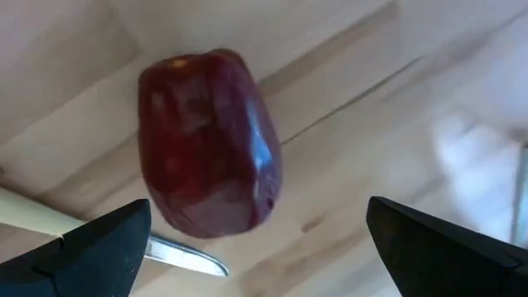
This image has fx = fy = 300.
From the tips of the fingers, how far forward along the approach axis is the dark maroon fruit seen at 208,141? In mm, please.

~12 millimetres

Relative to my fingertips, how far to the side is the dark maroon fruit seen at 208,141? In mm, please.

left: 22 millimetres

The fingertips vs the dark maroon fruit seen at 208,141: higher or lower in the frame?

lower

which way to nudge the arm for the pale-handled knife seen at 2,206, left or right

left

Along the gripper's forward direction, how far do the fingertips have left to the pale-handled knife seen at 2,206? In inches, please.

~1.5 inches

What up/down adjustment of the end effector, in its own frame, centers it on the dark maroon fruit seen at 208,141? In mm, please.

up: 24 millimetres

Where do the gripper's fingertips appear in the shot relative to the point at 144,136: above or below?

below

